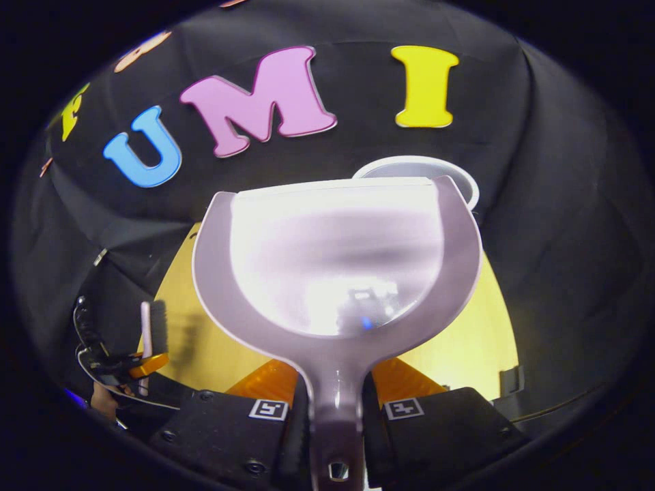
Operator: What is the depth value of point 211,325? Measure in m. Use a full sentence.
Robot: Point 211,325 has a depth from the camera of 0.495 m.
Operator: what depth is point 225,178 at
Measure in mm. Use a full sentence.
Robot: Along the camera's viewing axis, point 225,178 is 614 mm out.
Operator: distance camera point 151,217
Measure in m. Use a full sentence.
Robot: The range from the camera to point 151,217 is 0.665 m.
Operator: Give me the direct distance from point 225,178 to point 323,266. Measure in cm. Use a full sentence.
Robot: Measured point to point, point 225,178 and point 323,266 are 60.8 cm apart.
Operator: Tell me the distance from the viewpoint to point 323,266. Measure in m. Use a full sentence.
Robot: In camera coordinates, point 323,266 has a depth of 0.171 m.
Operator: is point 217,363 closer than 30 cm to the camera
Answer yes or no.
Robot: No
